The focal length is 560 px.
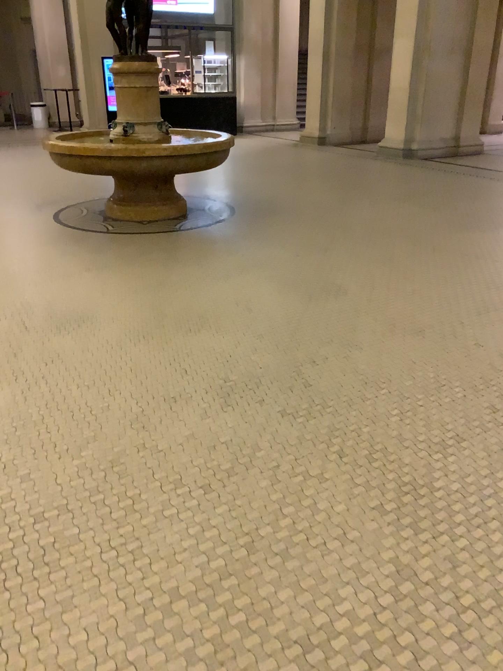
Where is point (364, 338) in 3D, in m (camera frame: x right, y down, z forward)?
(0.64, 0.06, 3.15)

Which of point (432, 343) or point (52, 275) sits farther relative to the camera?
point (52, 275)

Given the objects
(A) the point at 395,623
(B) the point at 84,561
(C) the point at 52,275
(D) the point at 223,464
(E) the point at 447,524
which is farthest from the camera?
(C) the point at 52,275

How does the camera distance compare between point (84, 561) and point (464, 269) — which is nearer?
point (84, 561)

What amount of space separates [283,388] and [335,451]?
518mm

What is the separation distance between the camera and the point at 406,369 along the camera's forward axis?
2.81 metres

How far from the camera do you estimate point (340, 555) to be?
1.72m

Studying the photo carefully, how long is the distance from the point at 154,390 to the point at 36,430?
545mm

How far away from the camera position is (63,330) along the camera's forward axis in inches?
128

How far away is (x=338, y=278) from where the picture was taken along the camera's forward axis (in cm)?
411

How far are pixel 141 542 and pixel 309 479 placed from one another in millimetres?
638

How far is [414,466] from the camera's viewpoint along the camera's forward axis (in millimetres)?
2107

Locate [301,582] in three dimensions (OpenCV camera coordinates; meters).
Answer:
(0.15, 0.74, 1.63)

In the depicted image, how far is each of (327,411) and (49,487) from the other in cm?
117

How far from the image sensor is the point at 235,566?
1679 mm

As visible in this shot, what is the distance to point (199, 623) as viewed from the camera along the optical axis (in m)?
1.50

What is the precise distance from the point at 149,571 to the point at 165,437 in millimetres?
680

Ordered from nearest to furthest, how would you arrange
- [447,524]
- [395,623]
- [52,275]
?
1. [395,623]
2. [447,524]
3. [52,275]

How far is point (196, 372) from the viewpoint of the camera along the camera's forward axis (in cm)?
278

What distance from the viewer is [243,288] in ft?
12.8

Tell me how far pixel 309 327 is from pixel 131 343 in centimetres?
103

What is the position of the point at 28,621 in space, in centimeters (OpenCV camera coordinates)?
(-60, 80, 151)

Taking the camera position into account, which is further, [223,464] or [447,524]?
[223,464]
